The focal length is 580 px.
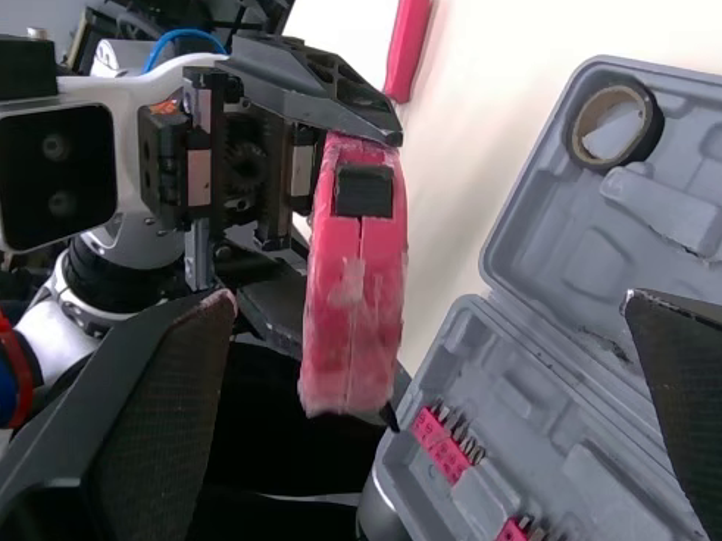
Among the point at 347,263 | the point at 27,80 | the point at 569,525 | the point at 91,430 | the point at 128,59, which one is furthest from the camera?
the point at 128,59

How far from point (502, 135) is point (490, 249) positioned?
81mm

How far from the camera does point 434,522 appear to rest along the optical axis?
290mm

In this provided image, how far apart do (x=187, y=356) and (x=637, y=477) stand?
7.48 inches

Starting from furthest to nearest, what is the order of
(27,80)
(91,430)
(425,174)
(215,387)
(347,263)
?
(425,174)
(27,80)
(347,263)
(215,387)
(91,430)

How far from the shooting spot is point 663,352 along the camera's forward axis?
3.43 inches

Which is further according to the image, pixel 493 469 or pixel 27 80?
pixel 493 469

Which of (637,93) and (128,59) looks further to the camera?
(128,59)

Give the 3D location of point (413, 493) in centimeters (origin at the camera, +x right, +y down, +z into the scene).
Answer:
(2.8, 11.8, 30.6)

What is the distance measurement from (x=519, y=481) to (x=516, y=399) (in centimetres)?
3.6

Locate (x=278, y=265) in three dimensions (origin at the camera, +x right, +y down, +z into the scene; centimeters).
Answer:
(-2.9, -0.2, 20.5)

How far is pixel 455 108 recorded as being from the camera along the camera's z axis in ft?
1.218

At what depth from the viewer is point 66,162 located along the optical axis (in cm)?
16.9

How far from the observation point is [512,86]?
33.0 centimetres

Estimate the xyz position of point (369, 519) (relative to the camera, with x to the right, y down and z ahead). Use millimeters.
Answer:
(6, 171, 397)

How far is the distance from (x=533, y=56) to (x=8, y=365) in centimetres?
33.0

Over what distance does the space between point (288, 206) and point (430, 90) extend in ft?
0.760

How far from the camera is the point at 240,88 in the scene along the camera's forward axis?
180 mm

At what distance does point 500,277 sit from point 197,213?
0.510 feet

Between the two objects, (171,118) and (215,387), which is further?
(171,118)

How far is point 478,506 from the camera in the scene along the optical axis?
0.259 m

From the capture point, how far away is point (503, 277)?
0.923 feet

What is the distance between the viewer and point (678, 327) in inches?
3.24
